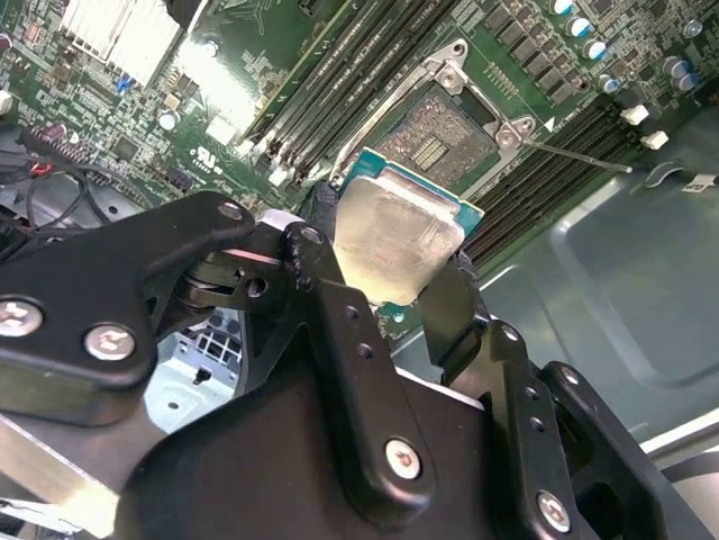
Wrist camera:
Q: I'd like the distance from the camera to the heatsink @ (112, 39).
A) 10.9 centimetres B) 21.2 centimetres C) 5.6 centimetres
A: B)
Q: Is the spot at (128, 340) more in the foreground than the cpu @ (396, 239)?
A) No B) Yes
A: B)
Q: Which object, the spot at (182, 263) or the spot at (518, 322), has more distance to the camera?
A) the spot at (518, 322) B) the spot at (182, 263)
A: A)
Q: Camera distance of the spot at (180, 269)?
A) 8.7 centimetres B) 16.4 centimetres
A: A)
Q: camera to the spot at (344, 456) distance pls
A) 6.3 centimetres B) 3.7 centimetres
A: A)
Q: Roughly how much farther back than the spot at (473, 506) is the spot at (81, 96)?
A) 16.7 centimetres B) 9.8 centimetres
A: A)
